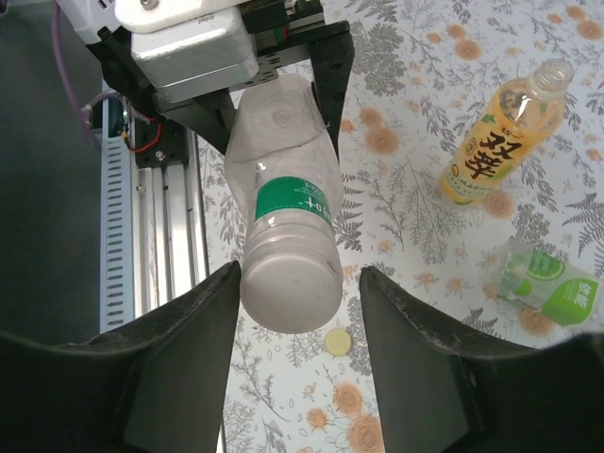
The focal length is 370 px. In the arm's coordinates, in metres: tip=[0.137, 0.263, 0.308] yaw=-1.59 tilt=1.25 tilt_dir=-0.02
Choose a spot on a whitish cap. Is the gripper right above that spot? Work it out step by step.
Whitish cap: pixel (291, 287)
Where the gripper would land: (299, 272)
Gap right in the image ≈ -0.003 m
Gap up in the image ≈ -0.008 m
Image right, in the arm's axes = (cos(yaw), sin(yaw)) = (cos(-1.59), sin(-1.59)) = (-0.019, -1.000)
Image up, in the arm's axes = (-sin(yaw), cos(yaw)) = (1.000, -0.019)
Move = gap right · image right + gap up · image up = -0.003 · (-0.019, -1.000) + (-0.008) · (1.000, -0.019) = (-0.008, 0.003) m
New position = tip + move = (0.137, 0.263) + (-0.008, 0.003) = (0.129, 0.266) m
Distance to move = √((-0.008)² + 0.003²) = 0.009 m
Lined up (within 0.02 m)? 0.009 < 0.02, so yes
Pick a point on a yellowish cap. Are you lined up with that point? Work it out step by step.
Yellowish cap: pixel (335, 339)
Where the gripper would land: (299, 272)
Gap right in the image ≈ 0.038 m
Gap up in the image ≈ 0.000 m
Image right, in the arm's axes = (cos(yaw), sin(yaw)) = (cos(-1.59), sin(-1.59)) = (-0.019, -1.000)
Image up, in the arm's axes = (-sin(yaw), cos(yaw)) = (1.000, -0.019)
Move = gap right · image right + gap up · image up = 0.038 · (-0.019, -1.000) + 0.000 · (1.000, -0.019) = (-0.001, -0.038) m
New position = tip + move = (0.137, 0.263) + (-0.001, -0.038) = (0.136, 0.225) m
Distance to move = √((-0.001)² + (-0.038)²) = 0.038 m
Lined up (within 0.02 m)? 0.038 ≥ 0.02, so no
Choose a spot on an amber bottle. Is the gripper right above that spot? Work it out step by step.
Amber bottle: pixel (500, 133)
Where the gripper would land: (299, 272)
Gap right in the image ≈ 0.183 m
Gap up in the image ≈ 0.168 m
Image right, in the arm's axes = (cos(yaw), sin(yaw)) = (cos(-1.59), sin(-1.59)) = (-0.019, -1.000)
Image up, in the arm's axes = (-sin(yaw), cos(yaw)) = (1.000, -0.019)
Move = gap right · image right + gap up · image up = 0.183 · (-0.019, -1.000) + 0.168 · (1.000, -0.019) = (0.165, -0.186) m
New position = tip + move = (0.137, 0.263) + (0.165, -0.186) = (0.302, 0.077) m
Distance to move = √(0.165² + (-0.186)²) = 0.249 m
Lined up (within 0.02 m)? 0.249 ≥ 0.02, so no
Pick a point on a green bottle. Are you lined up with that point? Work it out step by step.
Green bottle: pixel (542, 283)
Where the gripper would land: (299, 272)
Gap right in the image ≈ 0.253 m
Gap up in the image ≈ 0.051 m (measured parallel to the ground, though from here the point appears below the landing spot)
Image right, in the arm's axes = (cos(yaw), sin(yaw)) = (cos(-1.59), sin(-1.59)) = (-0.019, -1.000)
Image up, in the arm's axes = (-sin(yaw), cos(yaw)) = (1.000, -0.019)
Move = gap right · image right + gap up · image up = 0.253 · (-0.019, -1.000) + 0.051 · (1.000, -0.019) = (0.046, -0.254) m
New position = tip + move = (0.137, 0.263) + (0.046, -0.254) = (0.183, 0.009) m
Distance to move = √(0.046² + (-0.254)²) = 0.258 m
Lined up (within 0.02 m)? 0.258 ≥ 0.02, so no
